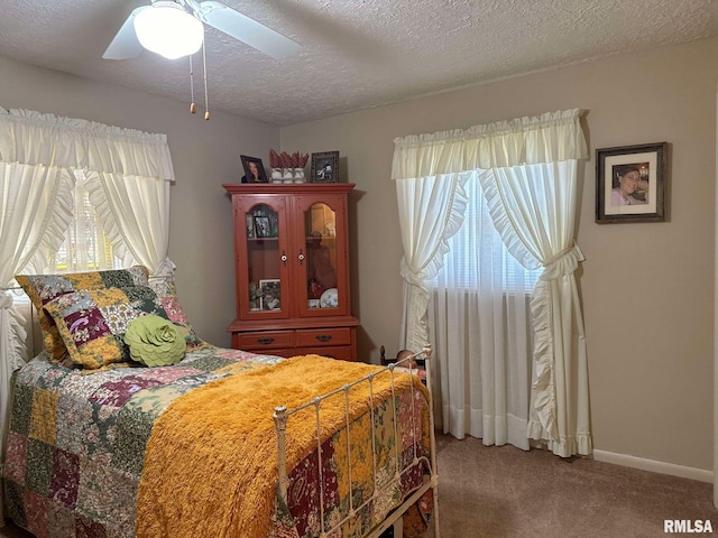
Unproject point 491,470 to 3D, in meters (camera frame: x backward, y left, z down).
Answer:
(-2.89, -0.79, 1.20)

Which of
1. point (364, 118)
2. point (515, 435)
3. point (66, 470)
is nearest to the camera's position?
point (66, 470)

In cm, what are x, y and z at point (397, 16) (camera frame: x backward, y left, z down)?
(-218, -17, -113)

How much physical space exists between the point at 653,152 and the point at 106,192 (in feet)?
10.4

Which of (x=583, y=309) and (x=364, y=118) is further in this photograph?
(x=364, y=118)

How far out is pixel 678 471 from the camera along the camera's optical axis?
2705mm

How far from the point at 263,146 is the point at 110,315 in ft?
6.81

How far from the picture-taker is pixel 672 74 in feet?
8.61

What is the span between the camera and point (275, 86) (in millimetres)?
3135

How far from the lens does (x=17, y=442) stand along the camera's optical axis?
7.66ft

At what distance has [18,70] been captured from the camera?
260 cm

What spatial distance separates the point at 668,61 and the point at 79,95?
10.9 feet

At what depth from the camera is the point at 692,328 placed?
2643 mm

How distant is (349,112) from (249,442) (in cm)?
290

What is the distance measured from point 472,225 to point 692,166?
1252mm

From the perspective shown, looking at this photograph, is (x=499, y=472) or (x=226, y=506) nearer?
(x=226, y=506)

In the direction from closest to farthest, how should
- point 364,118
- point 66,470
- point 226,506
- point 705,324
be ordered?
point 226,506 → point 66,470 → point 705,324 → point 364,118

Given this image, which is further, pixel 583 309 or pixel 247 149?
pixel 247 149

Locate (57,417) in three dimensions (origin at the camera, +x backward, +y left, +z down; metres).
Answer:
(-2.13, 1.32, 0.65)

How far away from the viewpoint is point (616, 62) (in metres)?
2.77

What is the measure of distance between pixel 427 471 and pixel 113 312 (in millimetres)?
1724

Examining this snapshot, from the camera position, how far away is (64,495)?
2.07 metres

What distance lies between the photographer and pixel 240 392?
185cm
